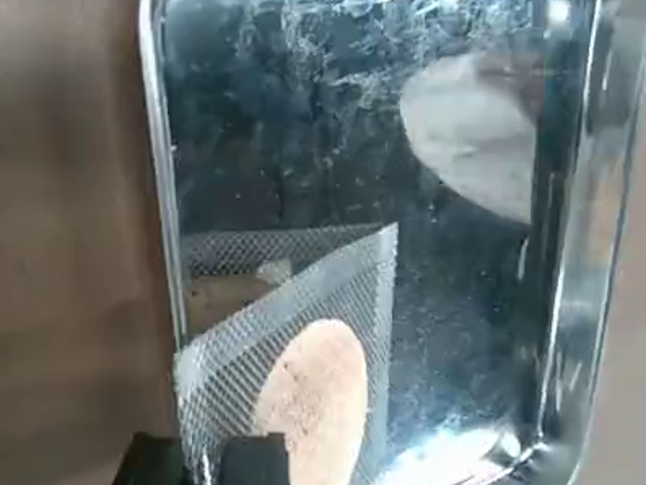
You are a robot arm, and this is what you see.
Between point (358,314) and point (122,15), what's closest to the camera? Point (122,15)
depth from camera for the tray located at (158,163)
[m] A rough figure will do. 0.16 m
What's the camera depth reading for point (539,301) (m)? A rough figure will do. 0.30 m
